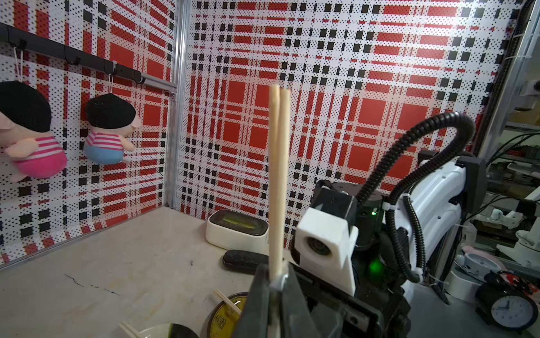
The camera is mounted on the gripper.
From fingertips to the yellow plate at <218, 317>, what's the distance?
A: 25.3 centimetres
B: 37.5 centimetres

B

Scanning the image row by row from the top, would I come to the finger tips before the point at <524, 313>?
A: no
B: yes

B

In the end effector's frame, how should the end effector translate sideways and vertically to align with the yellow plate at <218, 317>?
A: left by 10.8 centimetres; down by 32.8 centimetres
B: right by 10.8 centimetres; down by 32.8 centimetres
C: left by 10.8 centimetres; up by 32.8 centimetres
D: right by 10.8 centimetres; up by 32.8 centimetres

A

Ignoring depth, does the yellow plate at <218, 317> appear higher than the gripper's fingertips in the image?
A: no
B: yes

A

